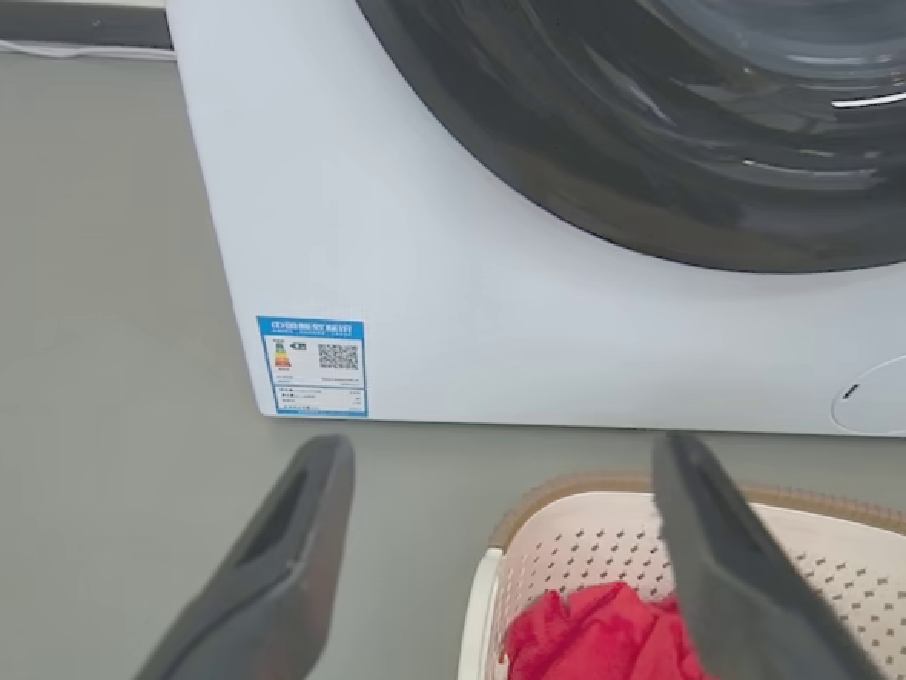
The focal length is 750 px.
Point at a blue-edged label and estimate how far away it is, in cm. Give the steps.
Position in the image: (317, 353)
Opposite edges: (267, 366), (364, 366)
Apparent size = 364 − 267 = 97 px
Real size ≈ 6.4 cm
Distance from the camera = focal length × real size / apparent size = 750 × 6.4 / 97 = 49.5 cm
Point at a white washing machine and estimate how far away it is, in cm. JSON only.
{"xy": [734, 115], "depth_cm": 34.3}
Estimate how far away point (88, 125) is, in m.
0.78
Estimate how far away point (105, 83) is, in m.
0.84
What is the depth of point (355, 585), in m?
0.50
